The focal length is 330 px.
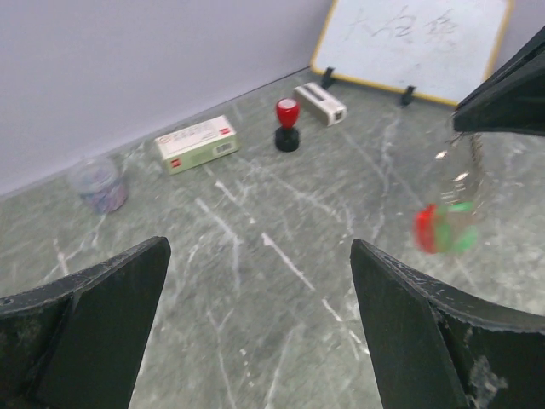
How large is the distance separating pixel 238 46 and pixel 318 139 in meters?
0.225

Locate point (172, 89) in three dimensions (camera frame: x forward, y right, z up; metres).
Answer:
(0.566, -0.169, 0.199)

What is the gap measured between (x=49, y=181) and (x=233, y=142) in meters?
0.283

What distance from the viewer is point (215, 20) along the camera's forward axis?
0.535m

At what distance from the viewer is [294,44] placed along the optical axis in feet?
2.163

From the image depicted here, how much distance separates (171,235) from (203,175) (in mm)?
112

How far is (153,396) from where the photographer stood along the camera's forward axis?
0.310 m

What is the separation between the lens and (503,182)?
468 mm

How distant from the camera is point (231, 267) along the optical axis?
1.298 feet

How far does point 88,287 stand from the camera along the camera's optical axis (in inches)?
3.54

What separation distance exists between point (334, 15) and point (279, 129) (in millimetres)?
289

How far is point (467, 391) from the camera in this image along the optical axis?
0.067 metres

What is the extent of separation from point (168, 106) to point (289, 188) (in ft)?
0.900

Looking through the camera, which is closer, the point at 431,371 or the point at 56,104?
the point at 431,371

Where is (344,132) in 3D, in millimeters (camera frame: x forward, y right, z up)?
(549, 120, 122)

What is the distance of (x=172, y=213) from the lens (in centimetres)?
45.0

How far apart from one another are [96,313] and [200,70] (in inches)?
21.83

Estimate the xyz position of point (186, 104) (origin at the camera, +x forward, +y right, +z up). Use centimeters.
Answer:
(59.8, -15.4, 18.4)

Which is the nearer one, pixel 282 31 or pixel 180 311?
pixel 180 311

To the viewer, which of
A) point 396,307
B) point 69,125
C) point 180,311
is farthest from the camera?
point 69,125

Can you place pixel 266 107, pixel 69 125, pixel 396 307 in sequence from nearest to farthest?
pixel 396 307 → pixel 69 125 → pixel 266 107

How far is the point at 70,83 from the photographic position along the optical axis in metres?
0.465
